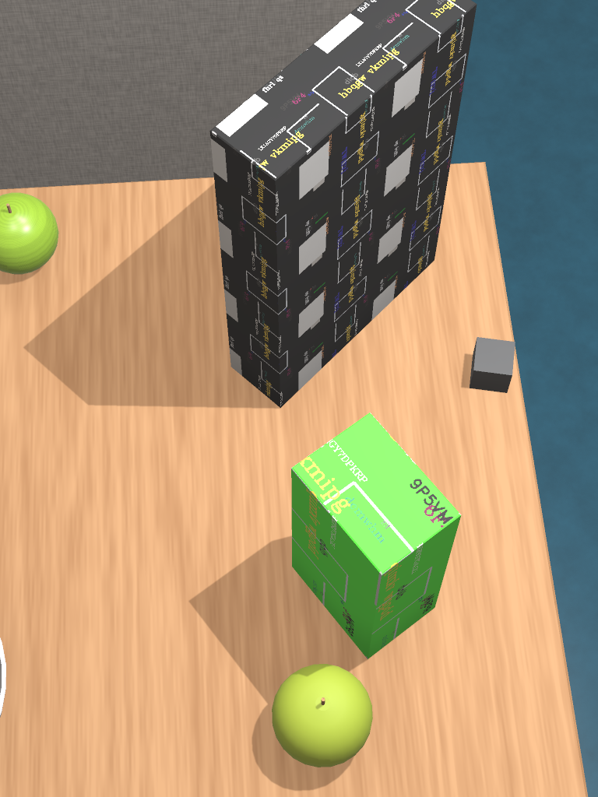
lens-to-box at 336,184 distance (centimeters)	87.8
distance from camera to the block at 492,364 (centimeters)	105.7
nearest to cam (point 406,345|point 328,22)	point 406,345
point 206,175 camera depth (centimeters)	176.5
point 206,175 → the box at 336,184 length (centimeters)	91.1
